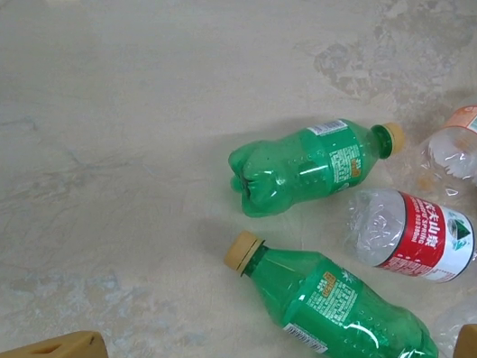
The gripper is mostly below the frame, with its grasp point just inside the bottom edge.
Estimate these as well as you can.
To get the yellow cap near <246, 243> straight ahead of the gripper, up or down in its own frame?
down
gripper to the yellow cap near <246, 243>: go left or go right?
left
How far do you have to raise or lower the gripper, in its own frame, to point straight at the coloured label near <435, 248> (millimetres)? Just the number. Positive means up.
-63
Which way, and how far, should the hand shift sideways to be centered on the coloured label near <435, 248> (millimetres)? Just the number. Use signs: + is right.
116
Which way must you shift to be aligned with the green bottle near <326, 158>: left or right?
right
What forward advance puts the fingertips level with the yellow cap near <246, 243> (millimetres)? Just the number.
149
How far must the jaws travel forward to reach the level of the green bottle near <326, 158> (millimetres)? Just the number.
198
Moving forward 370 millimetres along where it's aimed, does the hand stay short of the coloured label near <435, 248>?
no
